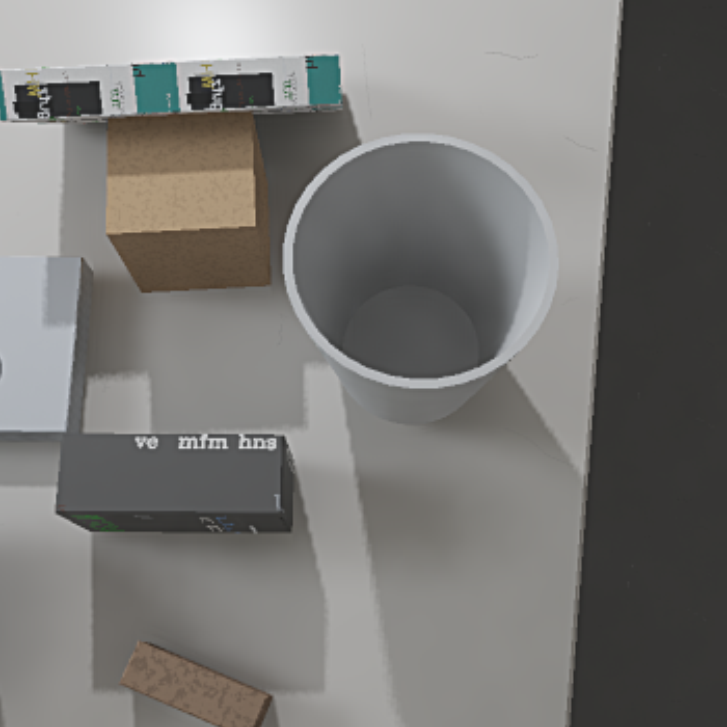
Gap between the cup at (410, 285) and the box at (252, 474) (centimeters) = 3
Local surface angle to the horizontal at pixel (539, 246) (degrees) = 80
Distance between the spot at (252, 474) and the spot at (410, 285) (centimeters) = 12
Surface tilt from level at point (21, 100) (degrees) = 30
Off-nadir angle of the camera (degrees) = 18
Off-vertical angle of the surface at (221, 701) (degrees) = 90
